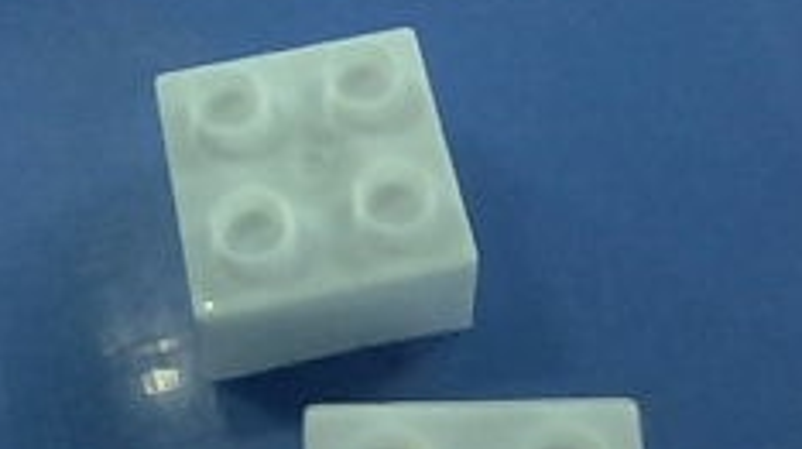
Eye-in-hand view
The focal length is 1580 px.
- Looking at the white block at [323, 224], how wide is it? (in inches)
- 1.2 in
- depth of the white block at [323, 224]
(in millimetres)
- 176 mm
